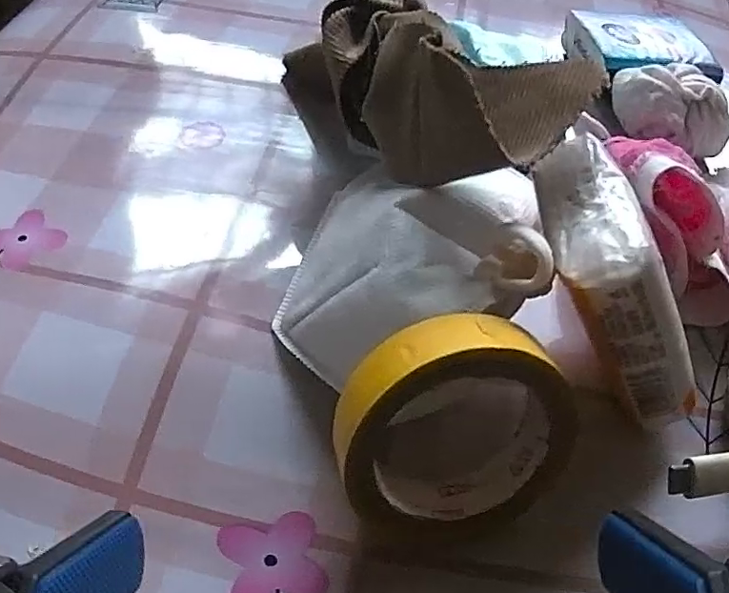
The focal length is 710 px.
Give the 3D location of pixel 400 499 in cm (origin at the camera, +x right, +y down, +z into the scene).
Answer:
(0.9, 4.9, 16.6)

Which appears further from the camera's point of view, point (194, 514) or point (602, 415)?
point (602, 415)

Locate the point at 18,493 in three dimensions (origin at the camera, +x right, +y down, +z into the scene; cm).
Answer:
(-9.2, 5.1, 16.7)

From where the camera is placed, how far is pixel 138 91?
0.292 m

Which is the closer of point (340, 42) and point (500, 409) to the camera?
point (500, 409)

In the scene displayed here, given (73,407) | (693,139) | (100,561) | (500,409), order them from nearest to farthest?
(100,561) < (500,409) < (73,407) < (693,139)

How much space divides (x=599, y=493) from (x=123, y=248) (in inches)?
6.70

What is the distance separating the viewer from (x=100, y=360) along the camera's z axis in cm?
19.9

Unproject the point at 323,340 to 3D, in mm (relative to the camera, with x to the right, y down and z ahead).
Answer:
(-11, 12, 192)

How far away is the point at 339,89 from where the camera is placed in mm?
242

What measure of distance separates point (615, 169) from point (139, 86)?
211 mm

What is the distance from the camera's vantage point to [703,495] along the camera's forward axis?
0.173m

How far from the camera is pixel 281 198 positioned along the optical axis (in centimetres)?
25.5

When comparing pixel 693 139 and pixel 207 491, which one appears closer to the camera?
pixel 207 491

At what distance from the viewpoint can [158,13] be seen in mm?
338

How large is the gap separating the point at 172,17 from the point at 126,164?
0.121 m

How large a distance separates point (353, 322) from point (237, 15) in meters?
0.227

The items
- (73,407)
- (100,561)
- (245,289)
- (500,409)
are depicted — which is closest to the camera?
(100,561)

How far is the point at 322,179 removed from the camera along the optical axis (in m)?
0.266

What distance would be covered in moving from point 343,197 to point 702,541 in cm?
15.1

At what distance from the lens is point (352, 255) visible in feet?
0.638

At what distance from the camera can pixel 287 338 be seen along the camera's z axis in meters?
0.204

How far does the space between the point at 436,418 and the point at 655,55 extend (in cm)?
23.4
